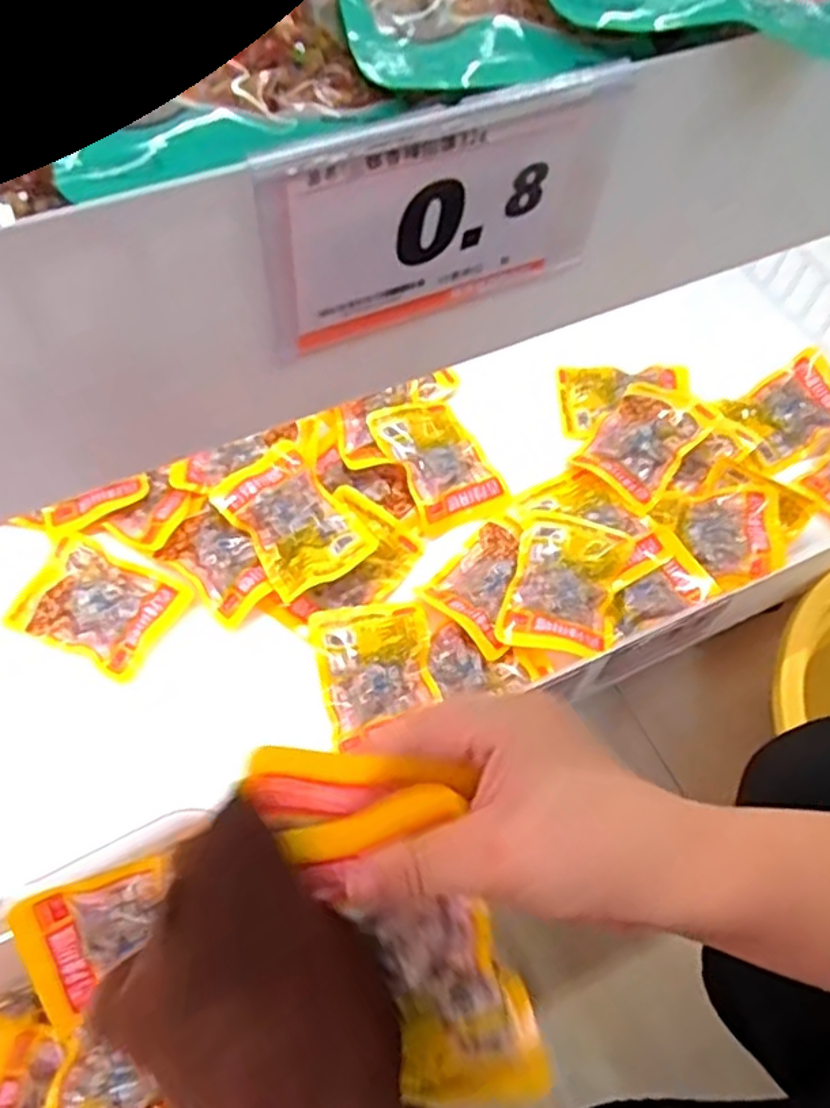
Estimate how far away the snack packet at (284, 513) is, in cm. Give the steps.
Edges: (252, 463), (336, 581)
Real size ≈ 11.2 cm
Apparent size = √((336 - 252)² + (581 - 463)²) = 145 px
Focal length ≈ 790 px
Distance = focal length × real size / apparent size = 790 × 11.2 / 145 = 61.0 cm
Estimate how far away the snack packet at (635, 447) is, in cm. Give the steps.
Edges: (693, 399), (620, 495)
Real size ≈ 10.3 cm
Apparent size = √((693 - 620)² + (495 - 399)²) = 121 px
Distance = focal length × real size / apparent size = 790 × 10.3 / 121 = 67.2 cm
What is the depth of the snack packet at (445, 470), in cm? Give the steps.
Edges: (403, 406), (468, 522)
Real size ≈ 11.1 cm
Apparent size = √((468 - 403)² + (522 - 406)²) = 133 px
Distance = focal length × real size / apparent size = 790 × 11.1 / 133 = 65.9 cm
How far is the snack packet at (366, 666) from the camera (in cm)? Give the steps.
Edges: (325, 612), (352, 736)
Real size ≈ 9.1 cm
Apparent size = √((352 - 325)² + (736 - 612)²) = 127 px
Distance = focal length × real size / apparent size = 790 × 9.1 / 127 = 56.6 cm
